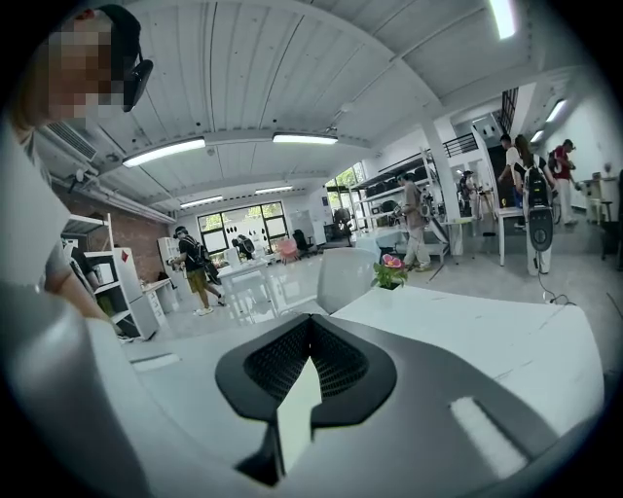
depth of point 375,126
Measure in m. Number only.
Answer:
2.56
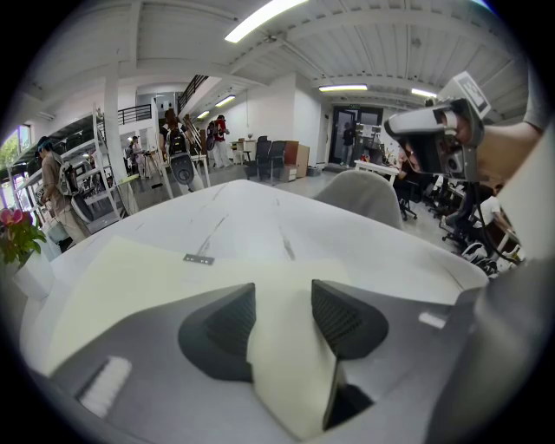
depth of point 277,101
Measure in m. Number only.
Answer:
2.79
